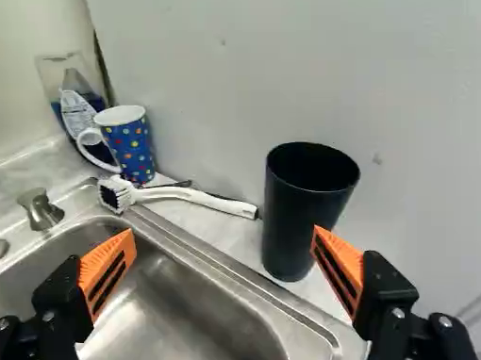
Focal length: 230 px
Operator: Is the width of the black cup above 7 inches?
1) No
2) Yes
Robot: 1
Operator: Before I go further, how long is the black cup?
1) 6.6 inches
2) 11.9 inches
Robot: 1
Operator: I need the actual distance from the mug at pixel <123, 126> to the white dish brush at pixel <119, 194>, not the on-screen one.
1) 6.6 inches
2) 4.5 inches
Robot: 2
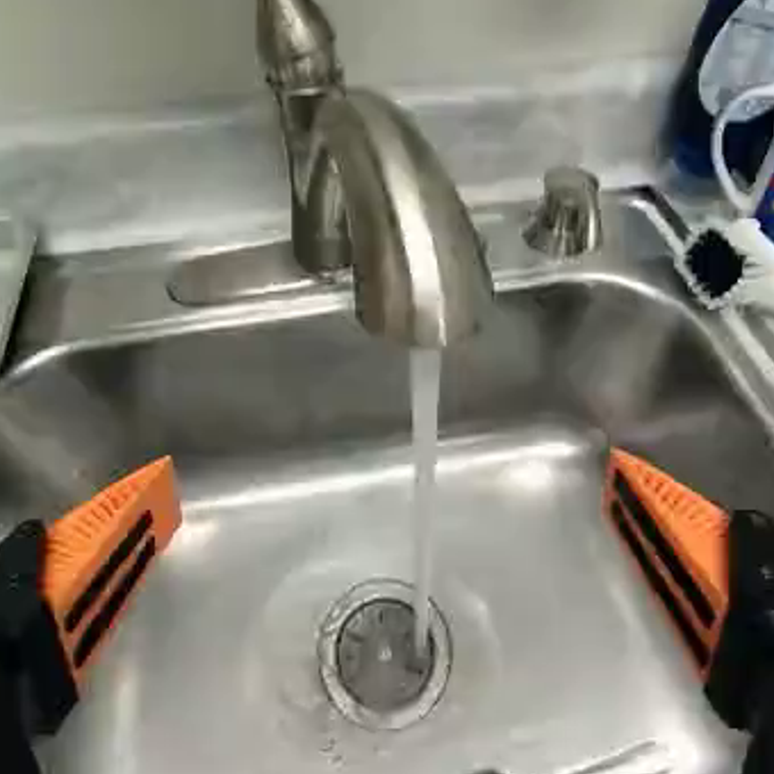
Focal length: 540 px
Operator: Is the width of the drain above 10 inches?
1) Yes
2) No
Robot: 2
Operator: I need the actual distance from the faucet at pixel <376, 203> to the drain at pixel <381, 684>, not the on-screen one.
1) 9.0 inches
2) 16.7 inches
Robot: 2
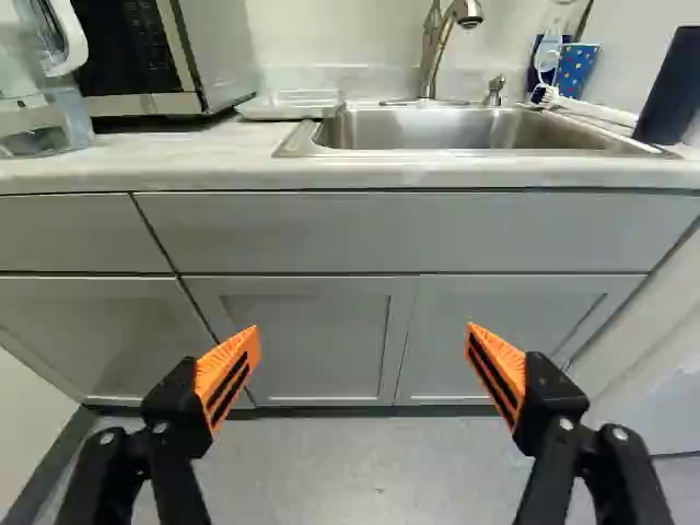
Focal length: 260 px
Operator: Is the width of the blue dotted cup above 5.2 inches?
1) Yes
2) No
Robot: 2
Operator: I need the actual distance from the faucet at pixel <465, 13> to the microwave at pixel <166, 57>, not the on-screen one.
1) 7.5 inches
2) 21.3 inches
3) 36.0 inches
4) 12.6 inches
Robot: 2
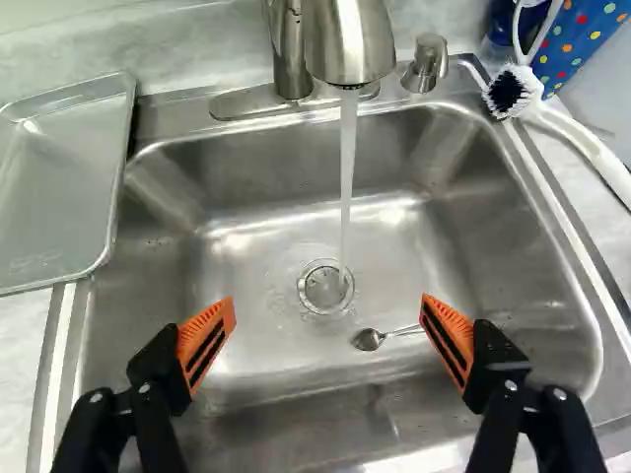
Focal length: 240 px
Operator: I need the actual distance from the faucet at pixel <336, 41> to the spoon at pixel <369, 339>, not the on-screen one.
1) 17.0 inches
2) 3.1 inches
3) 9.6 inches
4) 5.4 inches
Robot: 1
